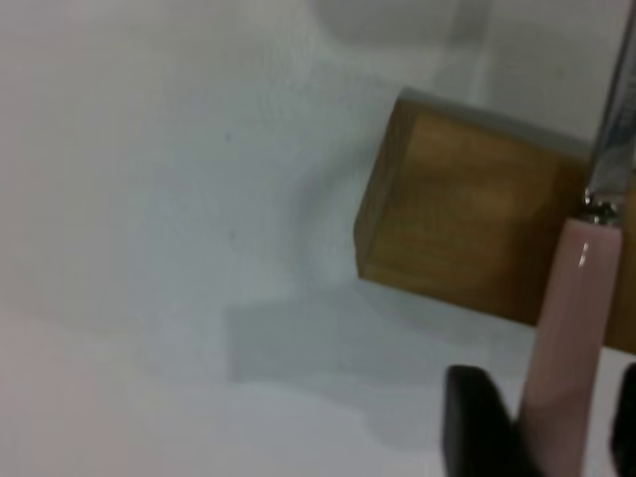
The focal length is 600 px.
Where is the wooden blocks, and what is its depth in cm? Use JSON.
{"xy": [466, 229], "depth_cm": 10.3}
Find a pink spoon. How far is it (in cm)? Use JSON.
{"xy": [570, 328], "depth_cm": 9.3}
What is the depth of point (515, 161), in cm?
10.1
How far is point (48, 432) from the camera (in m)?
0.162
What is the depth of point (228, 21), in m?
0.130
